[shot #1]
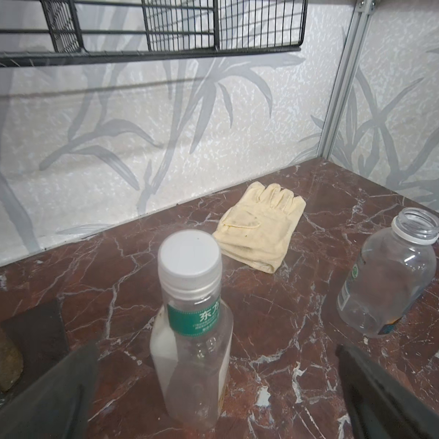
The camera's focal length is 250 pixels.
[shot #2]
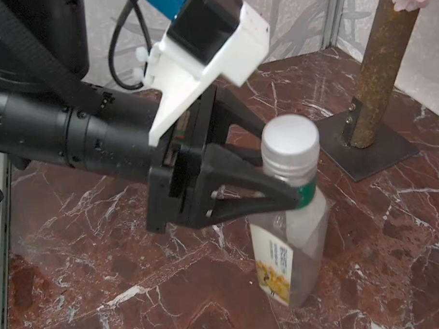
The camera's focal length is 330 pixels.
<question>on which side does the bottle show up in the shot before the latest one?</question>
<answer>right</answer>
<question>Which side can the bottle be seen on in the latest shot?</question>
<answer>right</answer>
